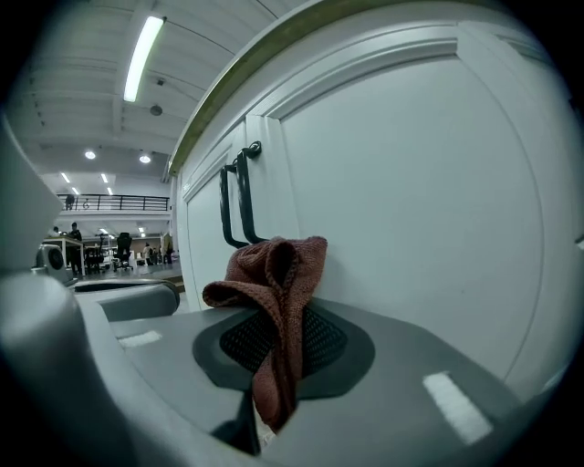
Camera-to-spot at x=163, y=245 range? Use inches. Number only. 183
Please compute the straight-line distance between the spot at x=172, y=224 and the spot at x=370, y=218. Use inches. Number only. 285
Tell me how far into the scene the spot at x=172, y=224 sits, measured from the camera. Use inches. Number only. 196
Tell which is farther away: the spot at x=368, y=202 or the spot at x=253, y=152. spot at x=253, y=152
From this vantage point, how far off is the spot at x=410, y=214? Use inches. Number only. 3
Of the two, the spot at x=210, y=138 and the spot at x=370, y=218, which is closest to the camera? spot at x=370, y=218
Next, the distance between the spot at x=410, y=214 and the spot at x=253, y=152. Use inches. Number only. 6
